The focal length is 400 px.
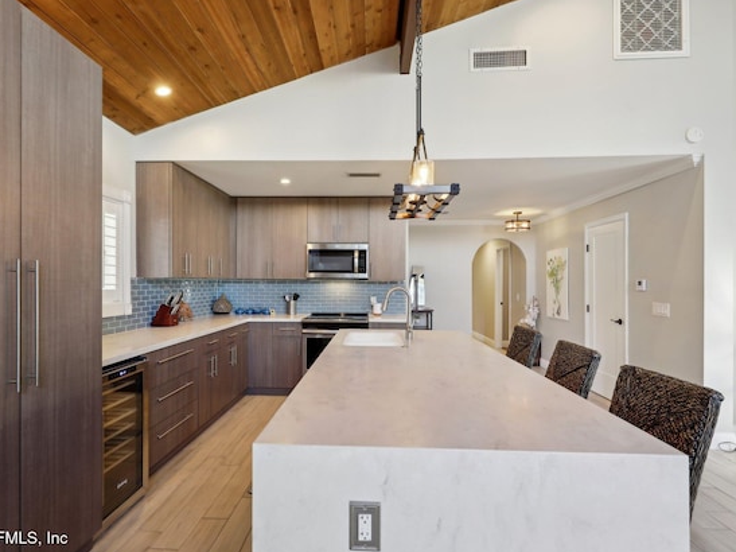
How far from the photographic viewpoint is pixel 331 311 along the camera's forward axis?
513 cm

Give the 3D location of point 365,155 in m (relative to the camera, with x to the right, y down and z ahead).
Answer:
(-0.03, -1.03, 3.43)

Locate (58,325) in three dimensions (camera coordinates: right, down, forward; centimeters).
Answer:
(-128, 20, 160)

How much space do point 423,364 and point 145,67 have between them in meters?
2.59

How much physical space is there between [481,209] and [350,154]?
3.20 metres

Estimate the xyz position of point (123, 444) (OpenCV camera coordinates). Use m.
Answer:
(-1.40, 0.96, 2.22)

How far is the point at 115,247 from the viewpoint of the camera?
3.20m

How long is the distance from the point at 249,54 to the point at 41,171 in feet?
5.99

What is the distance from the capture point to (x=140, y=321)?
3.46 metres

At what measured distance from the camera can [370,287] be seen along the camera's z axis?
16.9 feet

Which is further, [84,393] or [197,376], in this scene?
[197,376]

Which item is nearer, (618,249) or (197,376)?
(197,376)

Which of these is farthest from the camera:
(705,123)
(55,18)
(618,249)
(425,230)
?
(425,230)

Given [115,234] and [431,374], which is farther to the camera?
[115,234]

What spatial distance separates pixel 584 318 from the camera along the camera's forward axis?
209 inches

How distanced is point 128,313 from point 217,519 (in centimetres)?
189

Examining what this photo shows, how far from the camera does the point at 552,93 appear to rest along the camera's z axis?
3406mm

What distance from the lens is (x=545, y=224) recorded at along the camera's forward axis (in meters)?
6.67

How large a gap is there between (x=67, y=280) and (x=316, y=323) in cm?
294

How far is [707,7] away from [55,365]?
5131mm

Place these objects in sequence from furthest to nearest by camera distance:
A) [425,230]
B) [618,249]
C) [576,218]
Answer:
[425,230]
[576,218]
[618,249]

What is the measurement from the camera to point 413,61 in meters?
3.51

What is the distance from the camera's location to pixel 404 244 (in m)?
4.82
